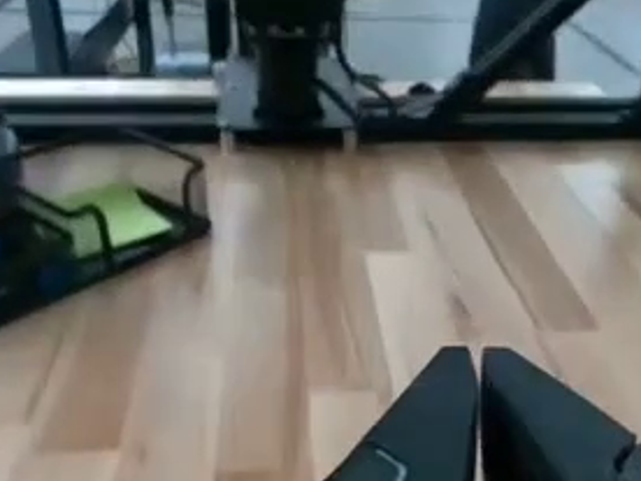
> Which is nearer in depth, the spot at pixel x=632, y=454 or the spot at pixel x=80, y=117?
The spot at pixel x=632, y=454, by the look of it.
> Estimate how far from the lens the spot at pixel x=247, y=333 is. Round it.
44 cm from the camera.
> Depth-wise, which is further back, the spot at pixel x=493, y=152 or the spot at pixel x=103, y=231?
That would be the spot at pixel x=493, y=152.
